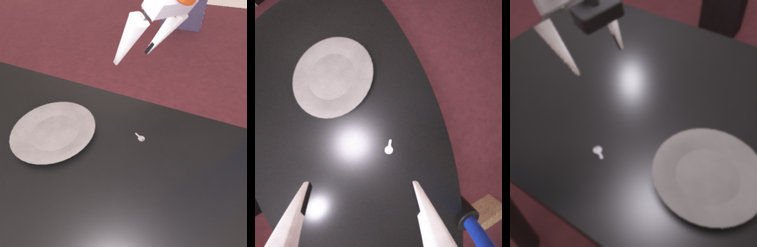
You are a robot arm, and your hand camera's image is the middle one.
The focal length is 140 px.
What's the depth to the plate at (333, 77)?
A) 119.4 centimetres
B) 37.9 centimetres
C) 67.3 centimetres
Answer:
B)
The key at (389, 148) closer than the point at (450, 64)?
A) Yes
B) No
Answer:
A)
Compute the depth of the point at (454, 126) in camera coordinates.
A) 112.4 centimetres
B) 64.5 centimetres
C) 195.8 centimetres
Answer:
A)
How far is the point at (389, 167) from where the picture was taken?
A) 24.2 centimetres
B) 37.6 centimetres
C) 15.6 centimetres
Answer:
B)
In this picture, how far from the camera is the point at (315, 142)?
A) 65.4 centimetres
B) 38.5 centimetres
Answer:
B)
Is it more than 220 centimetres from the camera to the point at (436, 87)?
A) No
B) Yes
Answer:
A)
